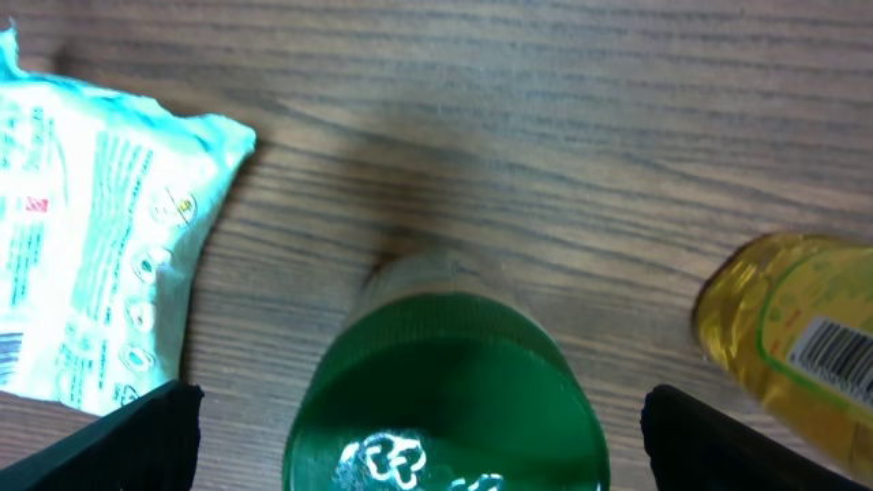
To keep a tool well away from the green-lidded jar, on which side of the yellow bottle seen at (783, 315) should it wait, right or left in the image? right
If the image were rotated a full 360 degrees, which side would the yellow bottle seen at (783, 315) be on, left or right? right
To make the centring error on the green-and-white tissue pack worse, should the camera be rotated right or left? right
Suppose the robot picks up the green-and-white tissue pack, then the green-lidded jar. Which way does its hand move between the picks, right or left? right
A graduated filter darkens the photo progressively toward its bottom edge. Which of the green-and-white tissue pack or the green-lidded jar gets darkened more? the green-lidded jar
If you cropped rows off the top of the photo one at a time, which of the green-and-white tissue pack or the green-lidded jar would disappear first? the green-and-white tissue pack
